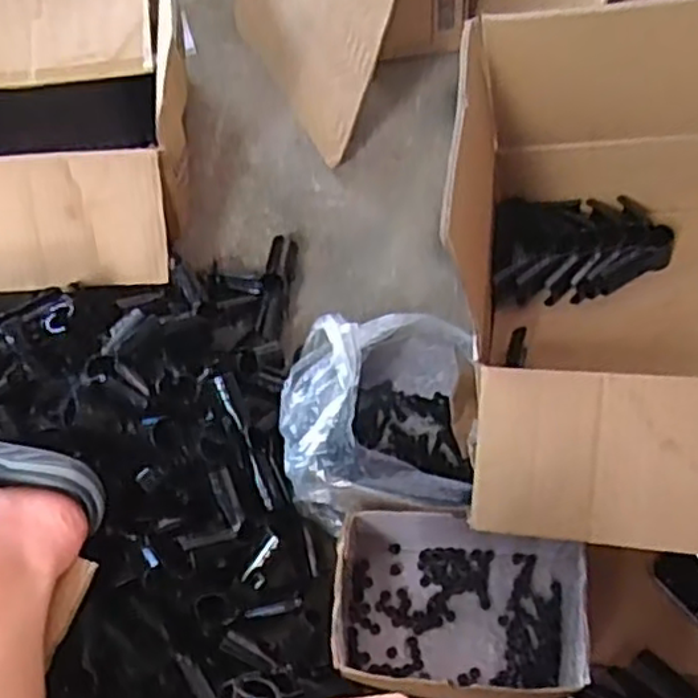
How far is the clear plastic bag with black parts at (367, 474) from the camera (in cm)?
75.8
